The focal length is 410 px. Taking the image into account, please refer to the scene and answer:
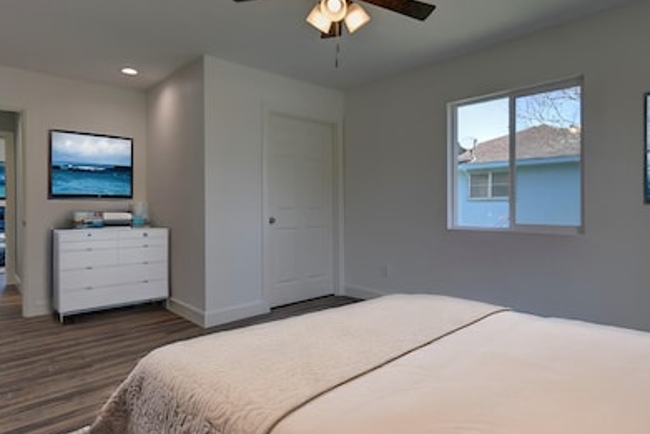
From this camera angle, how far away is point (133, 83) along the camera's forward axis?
186 inches

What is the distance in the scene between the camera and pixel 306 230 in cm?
477

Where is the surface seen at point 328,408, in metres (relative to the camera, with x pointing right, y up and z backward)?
(0.02, -0.50, -1.08)

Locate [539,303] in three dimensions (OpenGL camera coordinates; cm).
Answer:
(175, -69, -315)

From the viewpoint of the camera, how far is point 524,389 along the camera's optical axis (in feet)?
3.72

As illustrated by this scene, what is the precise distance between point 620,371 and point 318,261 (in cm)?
378

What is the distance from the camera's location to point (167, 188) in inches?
180

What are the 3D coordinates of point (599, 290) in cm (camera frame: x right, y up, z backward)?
(201, -53, -280)

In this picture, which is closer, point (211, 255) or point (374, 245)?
point (211, 255)

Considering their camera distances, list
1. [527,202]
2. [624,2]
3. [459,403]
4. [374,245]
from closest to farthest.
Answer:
1. [459,403]
2. [624,2]
3. [527,202]
4. [374,245]

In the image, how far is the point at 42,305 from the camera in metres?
4.42

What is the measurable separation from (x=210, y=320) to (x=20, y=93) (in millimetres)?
2949

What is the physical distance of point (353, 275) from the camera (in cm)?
486

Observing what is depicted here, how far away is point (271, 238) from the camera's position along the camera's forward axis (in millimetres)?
4461

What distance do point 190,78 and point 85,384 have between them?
2734 mm

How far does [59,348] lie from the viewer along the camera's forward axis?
337 centimetres

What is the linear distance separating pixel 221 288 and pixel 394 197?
1.96 metres

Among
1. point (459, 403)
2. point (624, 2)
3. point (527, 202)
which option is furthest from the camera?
point (527, 202)

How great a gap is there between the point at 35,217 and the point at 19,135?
108 cm

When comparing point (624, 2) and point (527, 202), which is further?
point (527, 202)

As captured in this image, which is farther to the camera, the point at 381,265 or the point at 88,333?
the point at 381,265

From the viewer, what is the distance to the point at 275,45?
139 inches

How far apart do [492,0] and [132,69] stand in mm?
3394
